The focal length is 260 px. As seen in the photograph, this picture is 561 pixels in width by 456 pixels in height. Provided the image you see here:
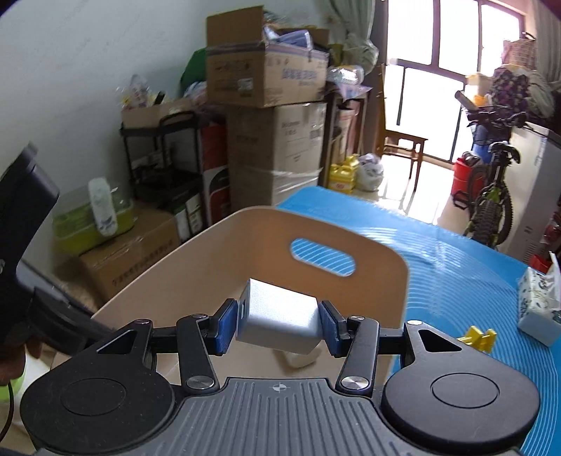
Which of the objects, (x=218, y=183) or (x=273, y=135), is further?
(x=218, y=183)

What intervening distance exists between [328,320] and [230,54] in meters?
0.925

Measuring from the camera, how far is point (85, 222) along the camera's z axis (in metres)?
0.731

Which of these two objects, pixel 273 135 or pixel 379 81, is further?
pixel 379 81

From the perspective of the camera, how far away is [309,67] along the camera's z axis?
870mm

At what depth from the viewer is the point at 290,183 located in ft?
3.635

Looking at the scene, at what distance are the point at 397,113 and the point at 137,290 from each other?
3.187m

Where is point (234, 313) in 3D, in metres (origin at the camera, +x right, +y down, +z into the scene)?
(-0.021, 0.031, 0.118)

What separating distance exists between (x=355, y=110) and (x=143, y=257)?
5.222 feet

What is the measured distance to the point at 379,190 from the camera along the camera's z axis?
1.788 meters

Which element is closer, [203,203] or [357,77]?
[203,203]

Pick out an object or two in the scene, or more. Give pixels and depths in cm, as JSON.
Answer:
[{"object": "blue desk", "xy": [456, 281], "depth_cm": 38.0}, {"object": "gray box", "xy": [279, 323], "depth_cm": 11.4}, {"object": "yellow toy", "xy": [479, 339], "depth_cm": 22.3}]

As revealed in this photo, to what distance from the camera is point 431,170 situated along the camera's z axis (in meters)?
2.374

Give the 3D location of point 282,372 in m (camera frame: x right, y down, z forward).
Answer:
(0.003, 0.134, 0.258)

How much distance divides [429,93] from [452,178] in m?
1.013

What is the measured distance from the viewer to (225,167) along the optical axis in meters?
1.130

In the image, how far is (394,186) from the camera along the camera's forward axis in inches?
74.49

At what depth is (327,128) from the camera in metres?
1.196
